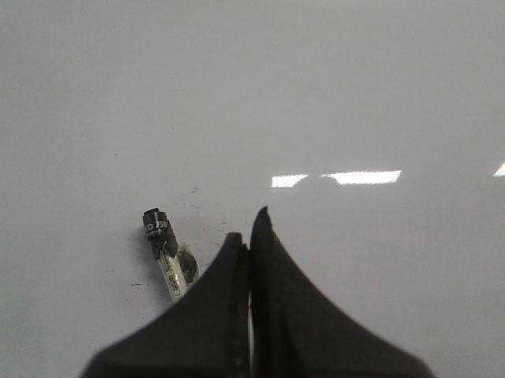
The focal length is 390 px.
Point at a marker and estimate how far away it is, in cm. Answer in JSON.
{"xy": [162, 253], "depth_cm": 31.9}
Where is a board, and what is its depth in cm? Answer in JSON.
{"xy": [355, 94], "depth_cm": 36.9}
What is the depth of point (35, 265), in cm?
33.9
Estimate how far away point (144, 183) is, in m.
0.354
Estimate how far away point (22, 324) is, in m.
0.329
